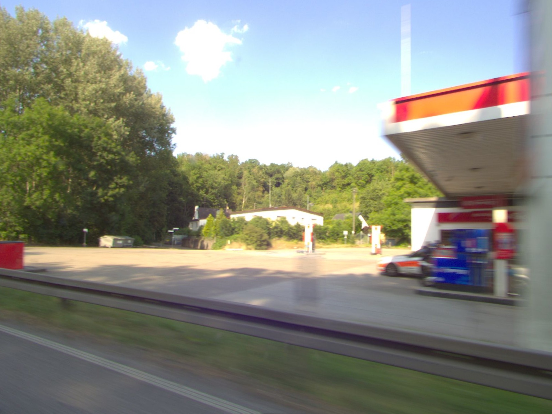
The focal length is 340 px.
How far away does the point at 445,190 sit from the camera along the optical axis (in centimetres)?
2086

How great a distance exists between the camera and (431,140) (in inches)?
422

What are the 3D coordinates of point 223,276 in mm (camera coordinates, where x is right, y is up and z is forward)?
(-2289, -2892, 14580)

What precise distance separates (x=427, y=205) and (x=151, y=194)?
50.2m

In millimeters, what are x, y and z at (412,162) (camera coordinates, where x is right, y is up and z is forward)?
(5106, 1599, 12884)

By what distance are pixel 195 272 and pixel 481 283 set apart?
11.3 metres

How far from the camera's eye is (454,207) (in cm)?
2202

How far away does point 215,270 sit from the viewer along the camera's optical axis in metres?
16.5

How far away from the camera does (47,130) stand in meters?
34.8

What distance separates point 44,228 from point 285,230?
34.7 meters

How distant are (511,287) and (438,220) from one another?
12575 mm

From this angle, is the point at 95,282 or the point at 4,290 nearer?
the point at 4,290

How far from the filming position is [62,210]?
3906 cm

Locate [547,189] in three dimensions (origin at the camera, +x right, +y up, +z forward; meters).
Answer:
(3.39, 0.20, 4.31)

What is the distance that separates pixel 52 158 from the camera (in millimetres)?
33757

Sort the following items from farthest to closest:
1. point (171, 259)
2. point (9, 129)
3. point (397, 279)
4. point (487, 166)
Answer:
point (9, 129)
point (171, 259)
point (397, 279)
point (487, 166)

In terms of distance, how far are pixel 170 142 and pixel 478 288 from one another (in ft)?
197

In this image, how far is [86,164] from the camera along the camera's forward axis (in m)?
39.3

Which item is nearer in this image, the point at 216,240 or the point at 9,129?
the point at 9,129

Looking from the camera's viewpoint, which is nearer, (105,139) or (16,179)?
(16,179)

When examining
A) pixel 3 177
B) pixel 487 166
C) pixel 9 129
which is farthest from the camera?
pixel 9 129

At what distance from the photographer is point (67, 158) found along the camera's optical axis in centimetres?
3772

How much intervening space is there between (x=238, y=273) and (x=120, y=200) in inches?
1290
